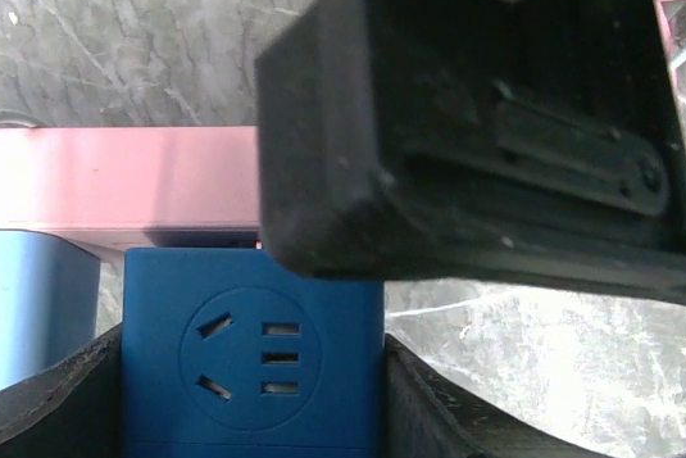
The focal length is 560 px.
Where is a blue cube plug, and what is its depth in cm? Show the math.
Location: (250, 341)
Opposite edges: (122, 379), (380, 386)
Span in pixels = √((380 - 122)² + (386 - 379)²) = 258 px
Actual span ≈ 5.6 cm
Depth = focal length × actual span / span in pixels = 560 × 5.6 / 258 = 12.2 cm
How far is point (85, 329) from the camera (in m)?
0.155
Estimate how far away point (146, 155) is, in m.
0.139
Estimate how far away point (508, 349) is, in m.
0.218
